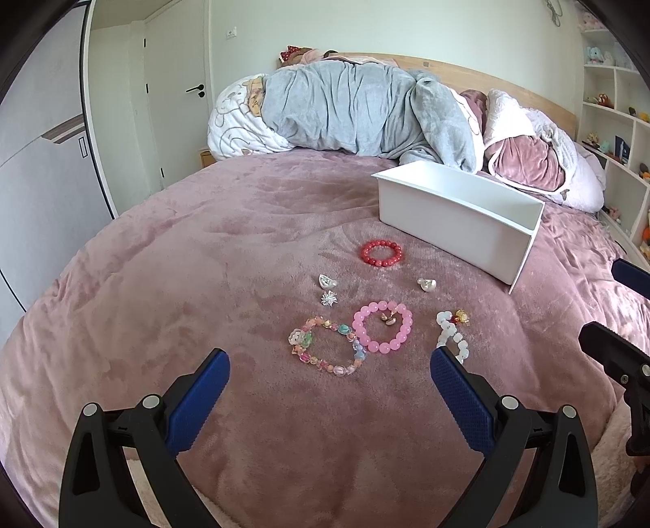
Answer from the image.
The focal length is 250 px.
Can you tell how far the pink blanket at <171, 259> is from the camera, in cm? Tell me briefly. 37.4 cm or so.
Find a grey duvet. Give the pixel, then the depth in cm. <357, 109>, 75.8 cm
